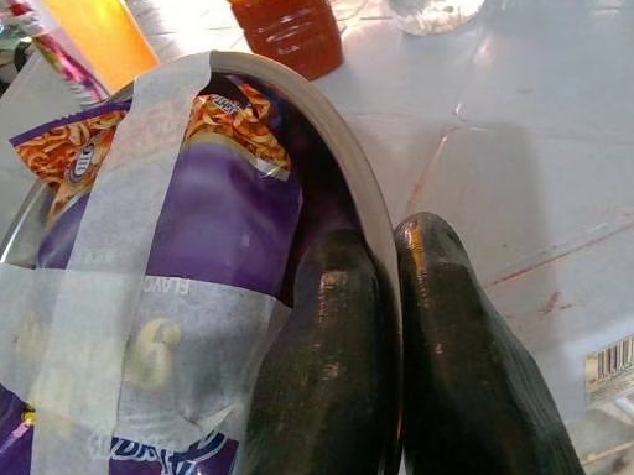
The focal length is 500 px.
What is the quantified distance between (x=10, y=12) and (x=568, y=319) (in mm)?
279

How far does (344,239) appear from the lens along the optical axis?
9.1cm

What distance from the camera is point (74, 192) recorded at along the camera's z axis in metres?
0.14

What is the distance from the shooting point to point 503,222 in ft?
0.61

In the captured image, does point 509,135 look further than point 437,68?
No

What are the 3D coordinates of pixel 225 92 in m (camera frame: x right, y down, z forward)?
(-0.024, -0.038, 0.130)

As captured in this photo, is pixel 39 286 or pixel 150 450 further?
pixel 39 286

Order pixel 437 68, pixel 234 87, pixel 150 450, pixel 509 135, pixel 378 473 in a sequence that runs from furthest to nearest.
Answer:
pixel 437 68
pixel 509 135
pixel 234 87
pixel 150 450
pixel 378 473

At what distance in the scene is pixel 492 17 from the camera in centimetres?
29.0

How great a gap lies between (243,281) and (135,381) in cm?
2.9

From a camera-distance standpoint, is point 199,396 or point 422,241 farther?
point 199,396

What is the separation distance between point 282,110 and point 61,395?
0.271 ft

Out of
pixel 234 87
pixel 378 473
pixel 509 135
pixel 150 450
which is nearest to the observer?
pixel 378 473

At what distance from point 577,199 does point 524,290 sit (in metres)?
0.04

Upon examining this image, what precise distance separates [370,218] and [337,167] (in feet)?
0.06

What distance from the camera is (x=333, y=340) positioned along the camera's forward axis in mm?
63

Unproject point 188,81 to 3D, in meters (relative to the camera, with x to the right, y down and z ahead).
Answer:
(-0.034, -0.042, 0.133)

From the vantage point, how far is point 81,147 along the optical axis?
0.522ft

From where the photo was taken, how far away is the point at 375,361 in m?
0.06

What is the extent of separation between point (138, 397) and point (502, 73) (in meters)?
0.23

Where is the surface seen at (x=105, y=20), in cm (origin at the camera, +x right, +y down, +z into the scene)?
(-11.0, -11.4, 26.1)

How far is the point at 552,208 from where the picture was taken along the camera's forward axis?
181mm

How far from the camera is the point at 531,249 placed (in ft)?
0.57
